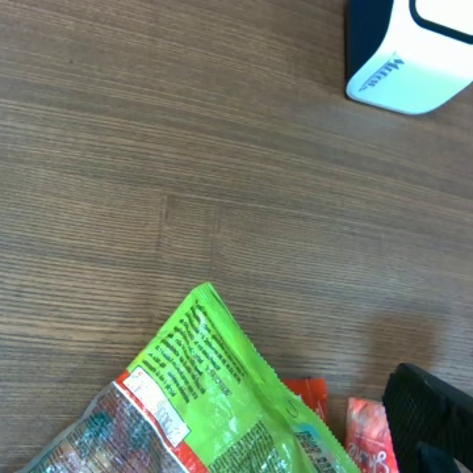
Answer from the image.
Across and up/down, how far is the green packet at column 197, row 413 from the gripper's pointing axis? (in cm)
Right by 1.1 cm / down by 11.1 cm.

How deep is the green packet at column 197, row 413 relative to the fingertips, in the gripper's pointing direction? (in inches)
~3.6 in.

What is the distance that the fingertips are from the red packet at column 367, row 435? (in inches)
~8.4 in.

